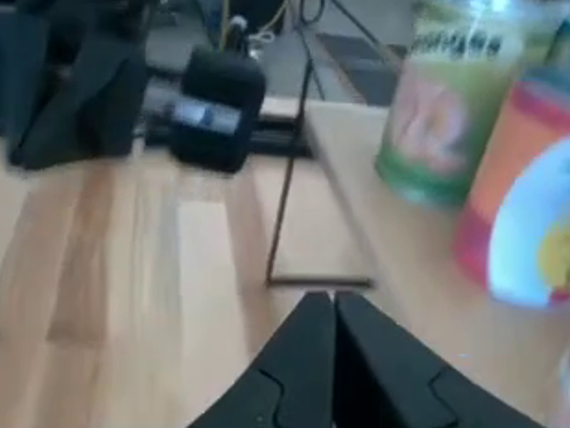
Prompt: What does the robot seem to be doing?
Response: Possibly handling items on a wooden surface

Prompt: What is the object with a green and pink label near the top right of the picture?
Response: A can

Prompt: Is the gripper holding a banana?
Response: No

Prompt: What is the distance between the surface at x=285, y=272 and the yellow-green can seen at x=463, y=100, measured point to point? Tell me briefly.
Response: 24 centimetres or so.

